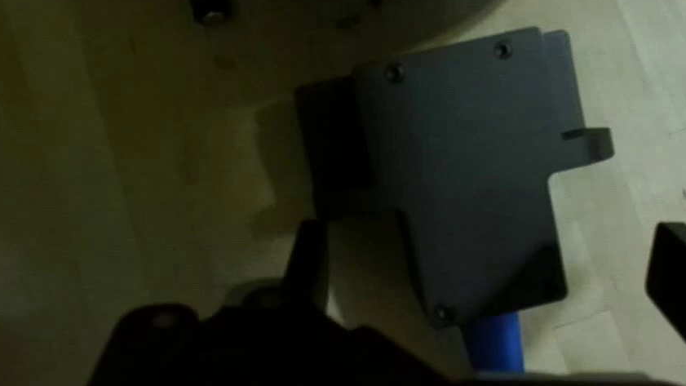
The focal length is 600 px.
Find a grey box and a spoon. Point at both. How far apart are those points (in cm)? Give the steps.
Grey box: pixel (471, 161), depth: about 18.6 cm
Spoon: pixel (496, 342), depth: about 20.5 cm
Gap across the image: about 6.2 cm
Depth gap = 20.5 - 18.6 = 1.9 cm
Distance = sqrt(gap across the image^2 + depth gap^2) = sqrt(6.2^2 + 1.9^2) = 6.5 cm
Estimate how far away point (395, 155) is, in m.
0.18
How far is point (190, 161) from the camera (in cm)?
23.2
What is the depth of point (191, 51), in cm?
23.7
